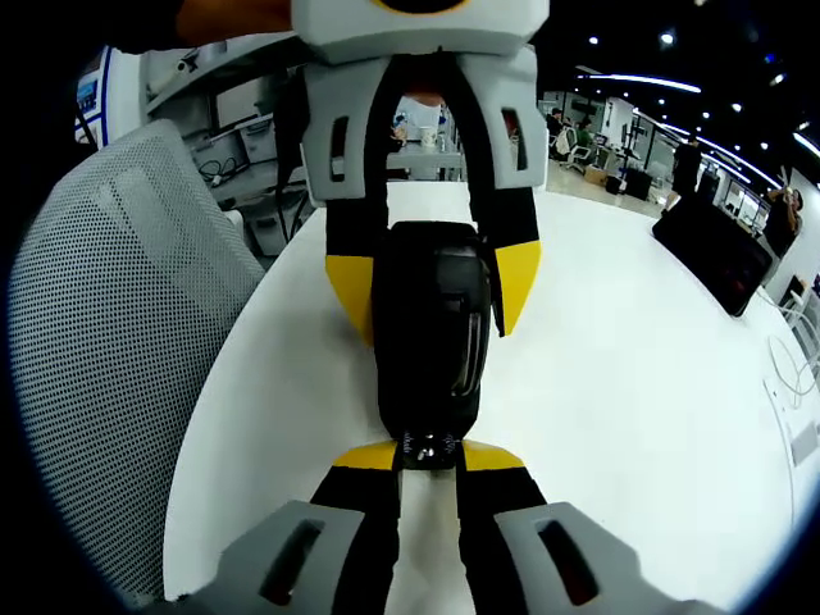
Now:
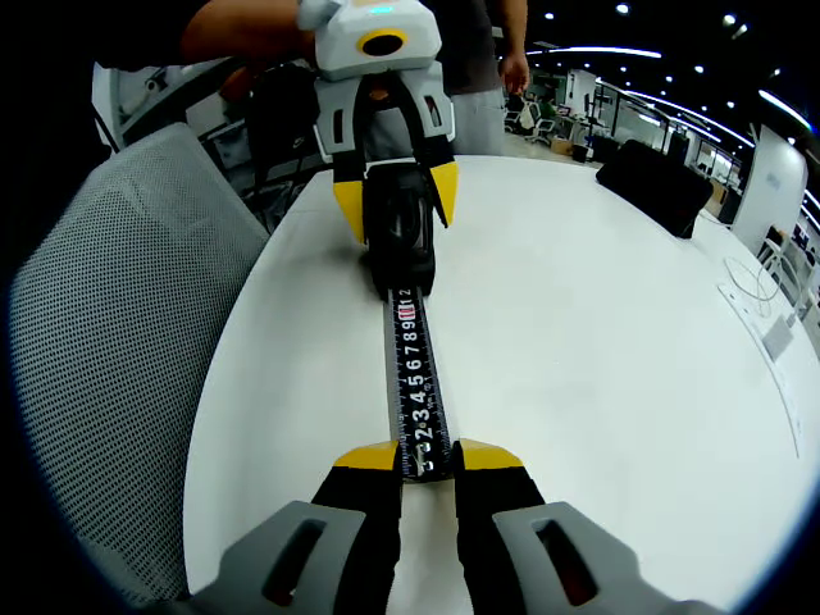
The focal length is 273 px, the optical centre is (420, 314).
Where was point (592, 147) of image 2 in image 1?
[626, 180]
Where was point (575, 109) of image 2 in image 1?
[612, 139]
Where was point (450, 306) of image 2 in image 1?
hidden
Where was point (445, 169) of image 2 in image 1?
[521, 252]
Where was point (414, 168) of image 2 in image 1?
[469, 243]
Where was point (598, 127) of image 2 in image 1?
[633, 159]
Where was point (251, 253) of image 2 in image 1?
[241, 293]
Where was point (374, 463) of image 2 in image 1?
on the gripper
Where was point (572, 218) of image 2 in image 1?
[635, 292]
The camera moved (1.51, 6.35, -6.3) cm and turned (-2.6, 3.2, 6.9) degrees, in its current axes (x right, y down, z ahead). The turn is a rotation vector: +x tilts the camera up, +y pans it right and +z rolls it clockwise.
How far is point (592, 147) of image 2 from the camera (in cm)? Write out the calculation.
Same point in image 1: (626, 180)
Lens distortion: too large to triangulate
Depth ≈ 317.6 cm
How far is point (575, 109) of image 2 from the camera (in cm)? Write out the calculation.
Same point in image 1: (612, 139)
Lens distortion: too large to triangulate
Depth ≈ 325.7 cm
